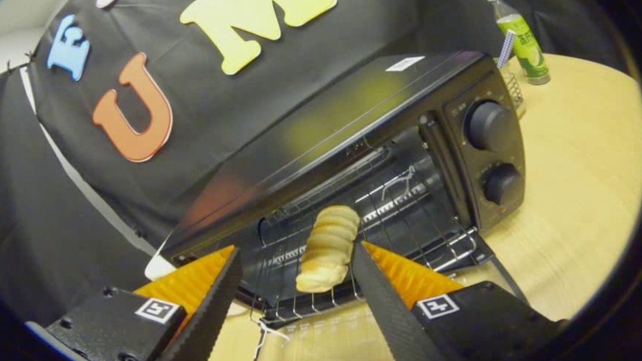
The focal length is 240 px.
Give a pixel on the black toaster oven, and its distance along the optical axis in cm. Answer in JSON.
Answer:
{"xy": [410, 108], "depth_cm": 12.8}

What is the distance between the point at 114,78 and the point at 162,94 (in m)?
0.24

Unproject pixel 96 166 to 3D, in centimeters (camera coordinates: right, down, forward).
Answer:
(-79.1, -3.5, 57.9)

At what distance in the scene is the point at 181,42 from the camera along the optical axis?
461 millimetres

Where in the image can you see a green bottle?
(524, 45)

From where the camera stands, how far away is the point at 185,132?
1.796 ft

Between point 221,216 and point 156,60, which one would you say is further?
point 156,60

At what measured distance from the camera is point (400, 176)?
0.33m

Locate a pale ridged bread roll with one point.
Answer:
(327, 246)

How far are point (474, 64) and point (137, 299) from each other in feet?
0.73

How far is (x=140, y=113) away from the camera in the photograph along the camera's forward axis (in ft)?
1.72

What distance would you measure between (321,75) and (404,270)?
0.50 m

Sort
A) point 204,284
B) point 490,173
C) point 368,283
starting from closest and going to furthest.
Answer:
point 204,284
point 368,283
point 490,173

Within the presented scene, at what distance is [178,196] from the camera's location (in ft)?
2.05

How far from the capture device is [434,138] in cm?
13.7

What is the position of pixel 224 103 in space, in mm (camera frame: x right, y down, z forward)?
(-230, -210, 520)

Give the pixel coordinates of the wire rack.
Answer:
[410, 218]

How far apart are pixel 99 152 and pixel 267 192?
2.736 ft

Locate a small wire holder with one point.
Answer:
[512,83]

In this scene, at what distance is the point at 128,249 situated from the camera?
61.9cm

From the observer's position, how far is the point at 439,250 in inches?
8.18

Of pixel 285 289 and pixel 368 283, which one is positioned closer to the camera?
pixel 368 283
